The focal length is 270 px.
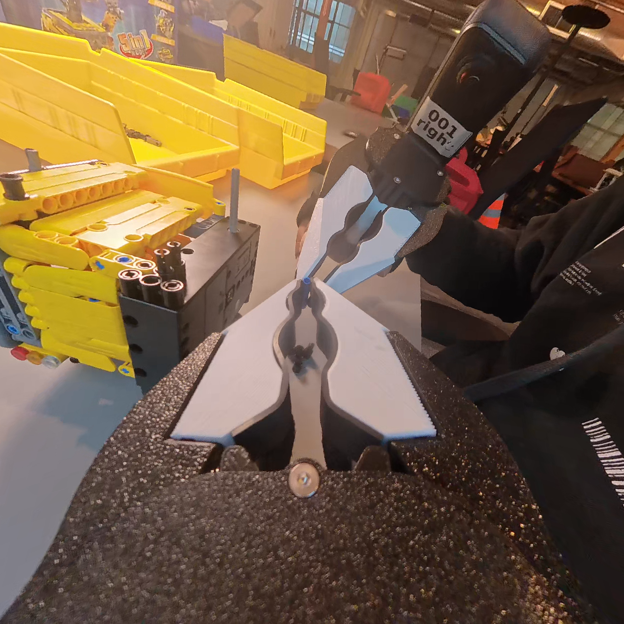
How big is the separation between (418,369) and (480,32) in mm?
174

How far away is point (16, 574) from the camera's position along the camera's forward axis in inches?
4.39

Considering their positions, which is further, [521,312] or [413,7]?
[413,7]

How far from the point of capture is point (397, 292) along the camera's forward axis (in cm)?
35.6

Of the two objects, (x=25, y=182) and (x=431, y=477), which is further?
(x=25, y=182)

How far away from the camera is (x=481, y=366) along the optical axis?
0.25 meters

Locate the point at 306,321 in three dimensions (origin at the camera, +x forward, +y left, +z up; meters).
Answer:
(0.268, 0.005, -0.010)

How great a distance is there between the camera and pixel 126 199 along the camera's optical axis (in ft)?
0.48

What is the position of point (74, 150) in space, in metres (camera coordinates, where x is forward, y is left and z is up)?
(0.302, 0.267, 0.181)

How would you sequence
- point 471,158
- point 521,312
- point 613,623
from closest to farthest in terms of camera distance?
1. point 613,623
2. point 521,312
3. point 471,158

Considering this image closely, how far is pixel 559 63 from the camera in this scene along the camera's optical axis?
4234mm

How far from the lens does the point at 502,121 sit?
4240 mm

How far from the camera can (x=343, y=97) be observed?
2.79m

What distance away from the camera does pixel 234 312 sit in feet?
0.60

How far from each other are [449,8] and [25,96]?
6.42 m

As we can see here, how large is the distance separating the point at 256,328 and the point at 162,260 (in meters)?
0.04

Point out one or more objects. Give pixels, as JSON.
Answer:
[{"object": "small blue pin", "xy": [306, 291]}]

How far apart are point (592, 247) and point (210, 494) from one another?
34.5cm
